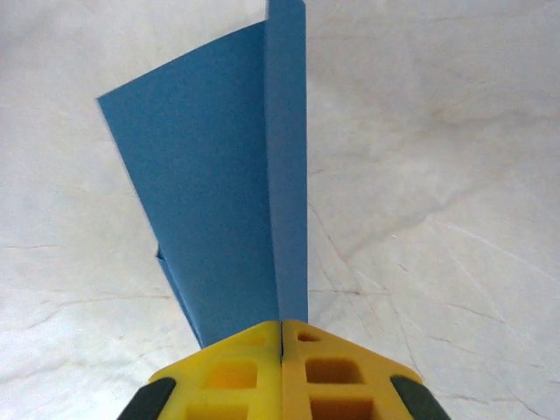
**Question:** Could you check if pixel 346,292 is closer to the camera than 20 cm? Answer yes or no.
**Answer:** yes

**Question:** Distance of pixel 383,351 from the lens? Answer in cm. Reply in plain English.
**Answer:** Pixel 383,351 has a depth from the camera of 15.9 cm.

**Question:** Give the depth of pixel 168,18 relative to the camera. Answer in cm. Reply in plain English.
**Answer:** In camera coordinates, pixel 168,18 has a depth of 15.6 cm.

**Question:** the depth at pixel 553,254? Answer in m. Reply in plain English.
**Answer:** The range from the camera to pixel 553,254 is 0.139 m.

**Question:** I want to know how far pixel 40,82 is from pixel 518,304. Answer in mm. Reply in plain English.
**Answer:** As the crow flies, pixel 40,82 to pixel 518,304 is 249 mm.

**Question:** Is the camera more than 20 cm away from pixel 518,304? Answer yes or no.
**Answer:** no

